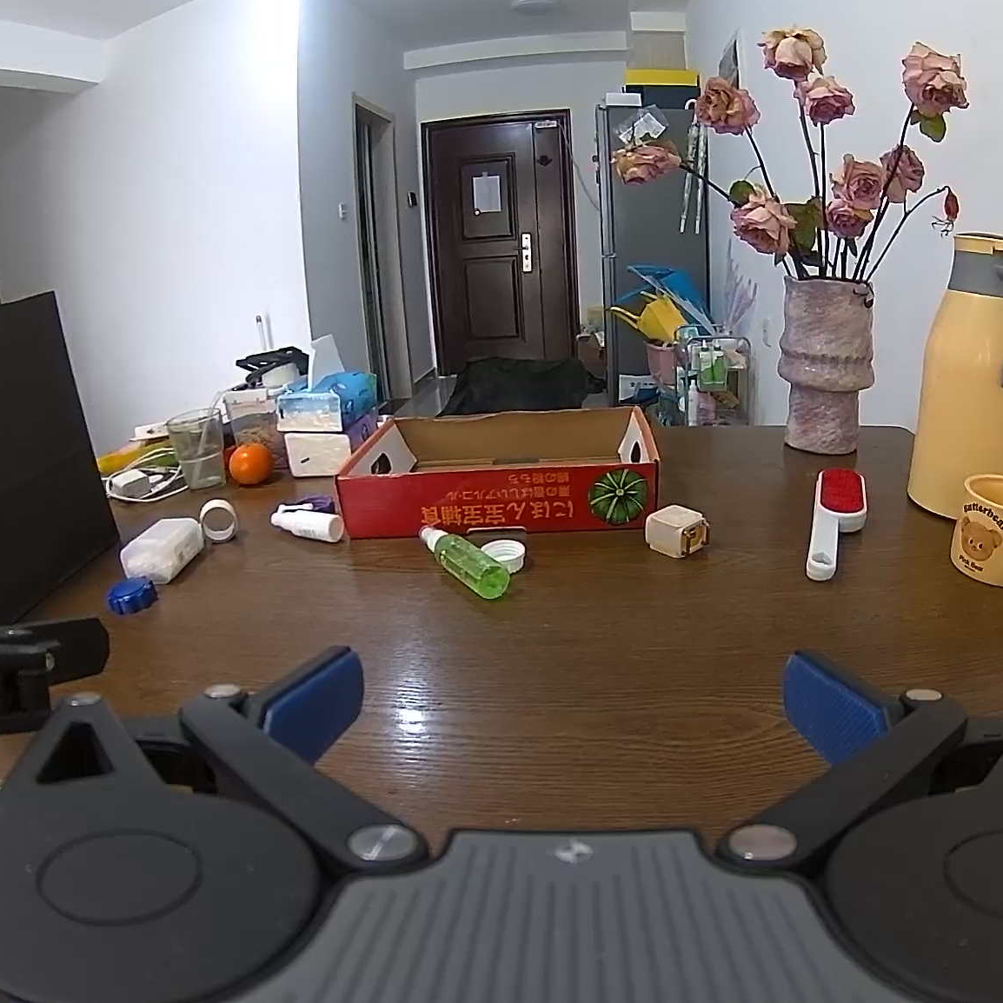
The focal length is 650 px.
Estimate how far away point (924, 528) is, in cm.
62.2
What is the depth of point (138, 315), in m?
2.879
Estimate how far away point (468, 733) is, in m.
0.388
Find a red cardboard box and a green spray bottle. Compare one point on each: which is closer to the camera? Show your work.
Red cardboard box: pixel (496, 513), depth ≈ 65.0 cm
Green spray bottle: pixel (470, 565), depth ≈ 55.1 cm
Compare the depths: 55.1 < 65.0
Closer to the camera: green spray bottle
